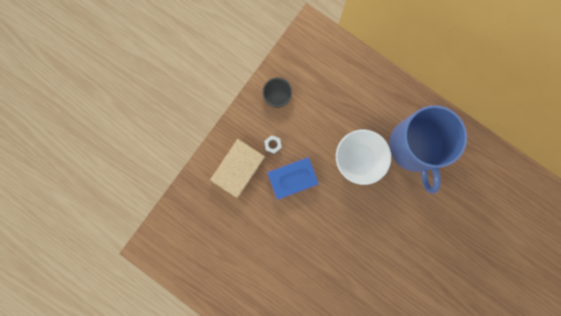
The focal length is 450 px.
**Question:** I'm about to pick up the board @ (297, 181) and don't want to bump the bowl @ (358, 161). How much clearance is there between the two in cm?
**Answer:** roughly 4.2 centimetres

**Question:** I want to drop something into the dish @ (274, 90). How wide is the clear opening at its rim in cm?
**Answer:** roughly 4.5 centimetres

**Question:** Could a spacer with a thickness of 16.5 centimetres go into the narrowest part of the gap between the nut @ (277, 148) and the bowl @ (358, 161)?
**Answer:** no

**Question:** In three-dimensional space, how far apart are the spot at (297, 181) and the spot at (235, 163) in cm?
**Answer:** roughly 10.6 centimetres

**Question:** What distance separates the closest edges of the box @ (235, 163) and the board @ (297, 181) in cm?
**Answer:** roughly 1.8 centimetres

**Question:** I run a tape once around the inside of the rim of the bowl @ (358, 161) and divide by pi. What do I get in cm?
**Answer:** roughly 8.4 centimetres

